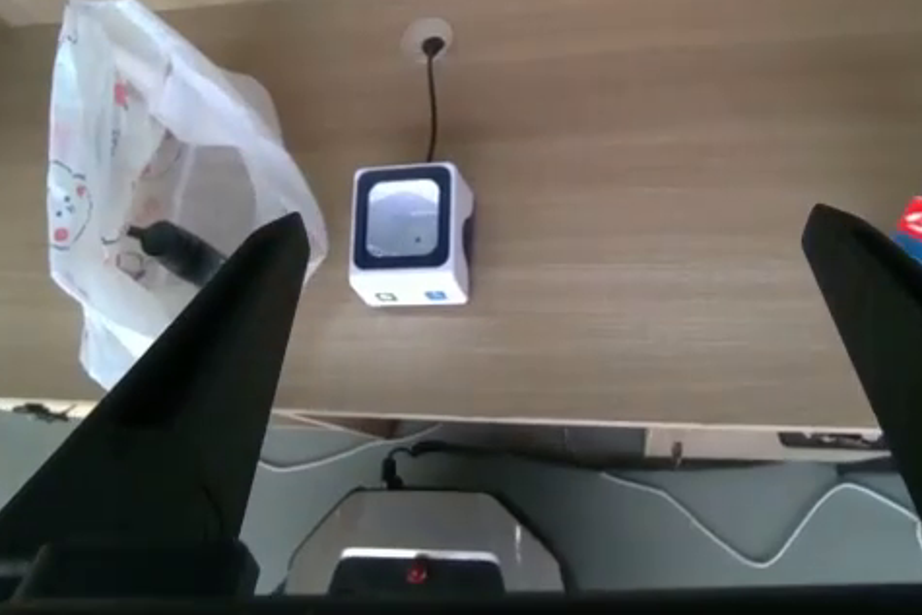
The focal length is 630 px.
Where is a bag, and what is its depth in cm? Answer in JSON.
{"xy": [165, 148], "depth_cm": 66.9}
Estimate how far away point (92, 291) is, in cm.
50.7
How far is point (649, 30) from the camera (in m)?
0.636
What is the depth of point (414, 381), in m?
0.551
